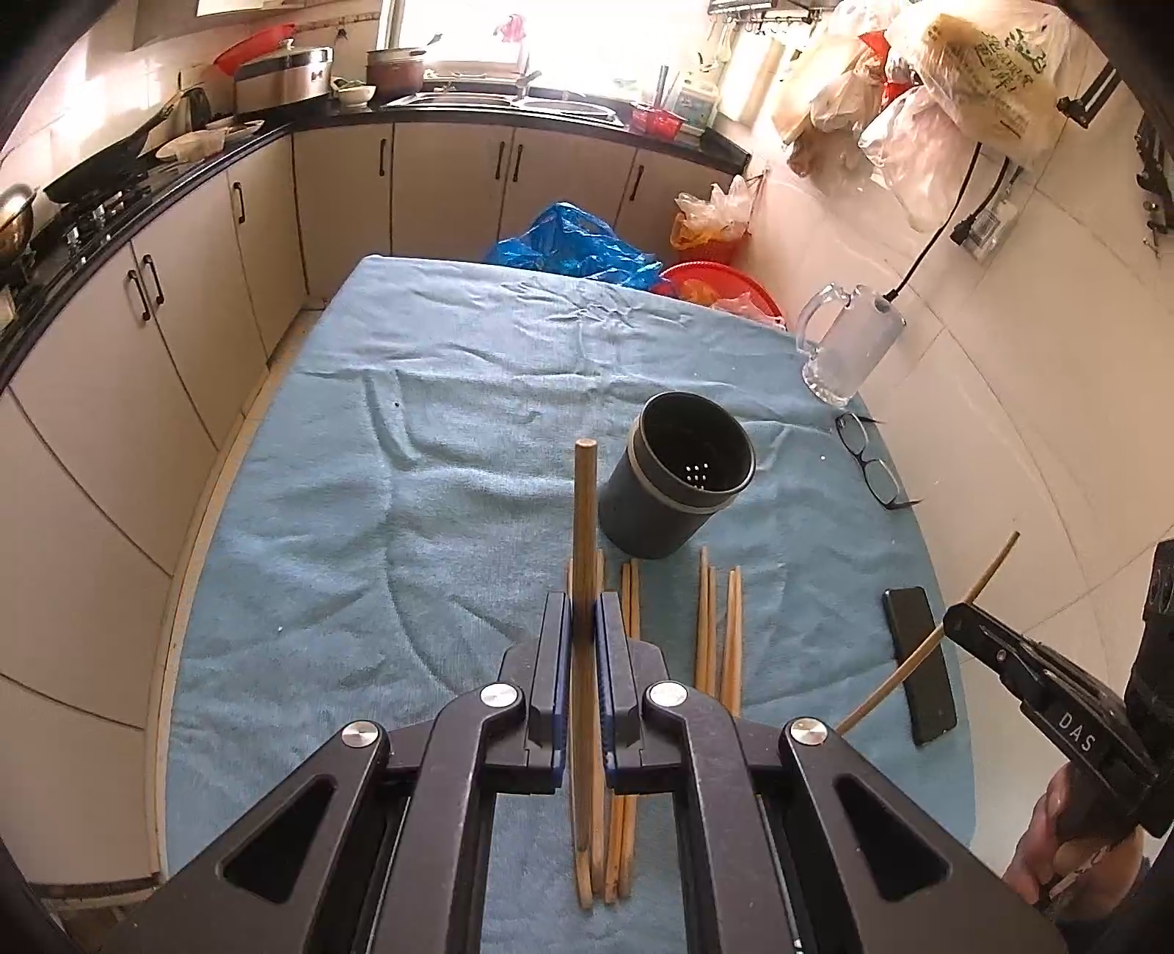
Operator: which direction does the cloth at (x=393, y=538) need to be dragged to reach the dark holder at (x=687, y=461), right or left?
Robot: right
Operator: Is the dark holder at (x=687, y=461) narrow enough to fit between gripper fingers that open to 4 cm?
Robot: no
